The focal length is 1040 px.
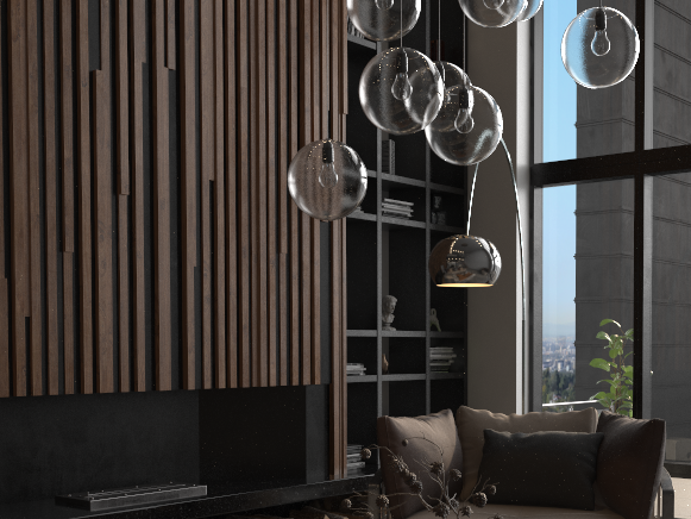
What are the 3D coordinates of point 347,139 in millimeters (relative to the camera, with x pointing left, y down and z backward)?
(-24, -778, -7039)

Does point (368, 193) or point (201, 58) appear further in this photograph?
point (368, 193)

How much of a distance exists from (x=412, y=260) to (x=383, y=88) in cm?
438

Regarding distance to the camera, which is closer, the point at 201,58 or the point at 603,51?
the point at 603,51

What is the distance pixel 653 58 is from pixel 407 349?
255 centimetres

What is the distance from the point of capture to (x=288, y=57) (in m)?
6.11

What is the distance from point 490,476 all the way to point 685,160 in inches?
105

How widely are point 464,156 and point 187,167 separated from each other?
259 cm

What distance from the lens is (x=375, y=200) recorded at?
6.85m

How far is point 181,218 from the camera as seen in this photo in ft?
18.0

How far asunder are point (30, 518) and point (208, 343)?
51.0 inches

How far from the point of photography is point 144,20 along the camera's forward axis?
540 cm

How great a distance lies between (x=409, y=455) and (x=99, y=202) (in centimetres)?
189

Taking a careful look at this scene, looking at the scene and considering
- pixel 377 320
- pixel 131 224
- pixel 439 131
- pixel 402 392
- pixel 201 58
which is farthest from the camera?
pixel 402 392

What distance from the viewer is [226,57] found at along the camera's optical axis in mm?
5759

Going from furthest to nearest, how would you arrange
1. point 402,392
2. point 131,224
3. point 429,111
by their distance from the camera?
point 402,392
point 131,224
point 429,111

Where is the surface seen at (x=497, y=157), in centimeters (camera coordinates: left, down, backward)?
(-108, -71, -742)

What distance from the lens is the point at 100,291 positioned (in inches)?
199

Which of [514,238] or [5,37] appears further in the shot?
[514,238]

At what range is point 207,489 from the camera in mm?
5567

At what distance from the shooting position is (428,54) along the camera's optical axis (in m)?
7.32

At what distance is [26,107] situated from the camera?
4882 mm

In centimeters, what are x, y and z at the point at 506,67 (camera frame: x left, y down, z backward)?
(-113, -134, -742)
